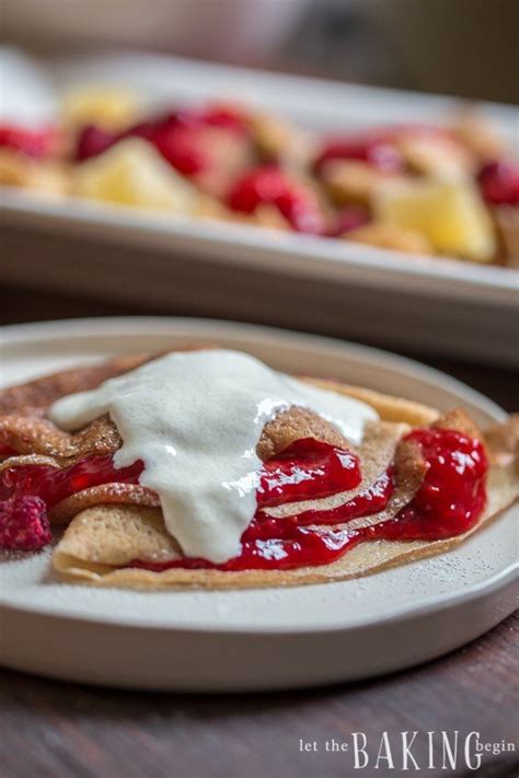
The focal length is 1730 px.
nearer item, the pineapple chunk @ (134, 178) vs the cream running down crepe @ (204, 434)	The cream running down crepe
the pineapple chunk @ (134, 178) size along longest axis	56 mm
